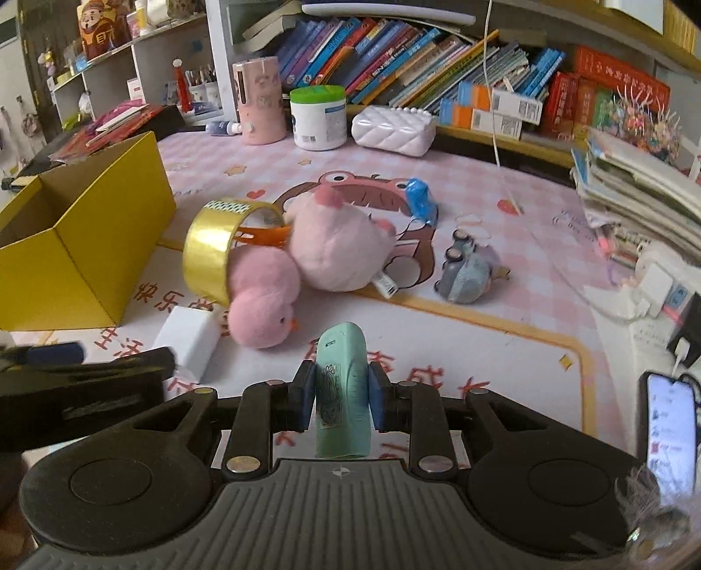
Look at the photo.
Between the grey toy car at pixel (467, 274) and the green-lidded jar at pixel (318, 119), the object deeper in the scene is the green-lidded jar.
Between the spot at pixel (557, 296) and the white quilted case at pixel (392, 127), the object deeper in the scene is the white quilted case at pixel (392, 127).
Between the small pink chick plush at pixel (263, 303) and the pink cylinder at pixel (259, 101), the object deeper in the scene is the pink cylinder.
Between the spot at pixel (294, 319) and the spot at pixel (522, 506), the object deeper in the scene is the spot at pixel (294, 319).
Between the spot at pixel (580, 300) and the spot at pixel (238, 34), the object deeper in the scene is the spot at pixel (238, 34).
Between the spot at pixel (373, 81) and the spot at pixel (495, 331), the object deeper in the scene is the spot at pixel (373, 81).
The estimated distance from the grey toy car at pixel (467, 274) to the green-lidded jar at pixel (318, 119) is 0.369 m.
